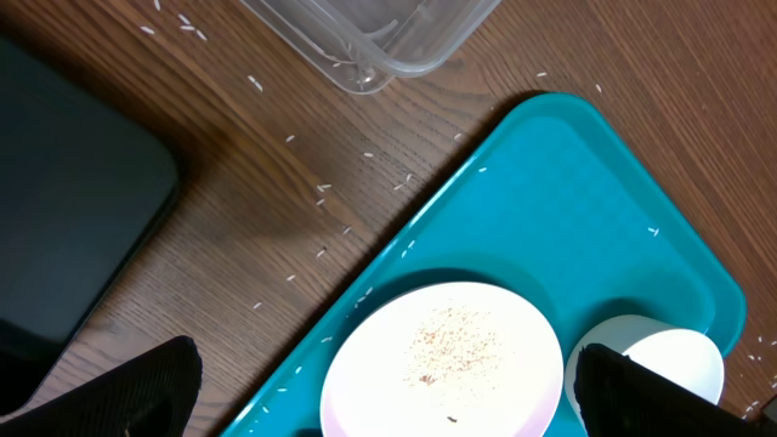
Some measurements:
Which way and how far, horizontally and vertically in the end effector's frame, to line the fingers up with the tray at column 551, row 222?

Right 12.2 cm, down 6.0 cm.

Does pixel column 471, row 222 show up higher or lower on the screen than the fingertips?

Higher.

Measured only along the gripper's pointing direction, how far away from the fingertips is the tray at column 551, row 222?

19.5 cm.

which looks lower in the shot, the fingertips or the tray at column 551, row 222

The fingertips.

